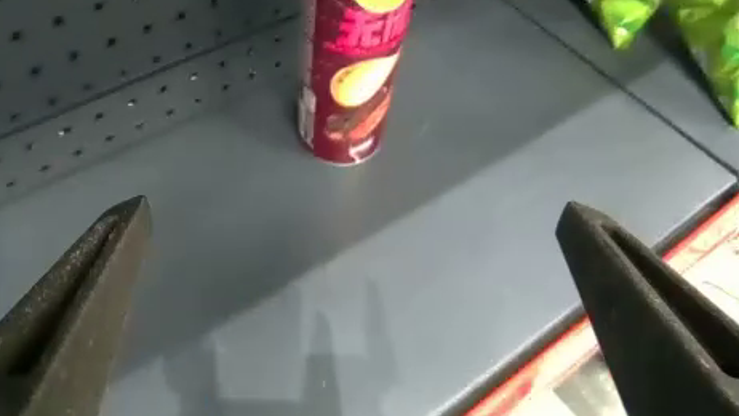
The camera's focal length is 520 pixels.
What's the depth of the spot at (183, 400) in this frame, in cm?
28.3 centimetres.
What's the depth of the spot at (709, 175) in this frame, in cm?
43.2 centimetres.
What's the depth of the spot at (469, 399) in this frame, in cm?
31.3 centimetres.
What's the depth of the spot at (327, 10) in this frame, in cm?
30.0 centimetres.
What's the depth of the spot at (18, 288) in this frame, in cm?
30.1 centimetres.
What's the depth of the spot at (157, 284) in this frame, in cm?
31.8 centimetres.
